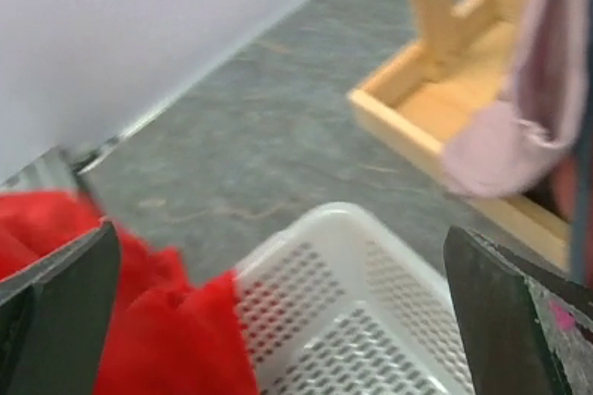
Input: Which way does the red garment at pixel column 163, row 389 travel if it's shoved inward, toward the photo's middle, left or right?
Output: Right
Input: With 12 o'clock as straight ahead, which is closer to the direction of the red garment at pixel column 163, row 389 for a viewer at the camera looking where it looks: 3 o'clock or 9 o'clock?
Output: 9 o'clock
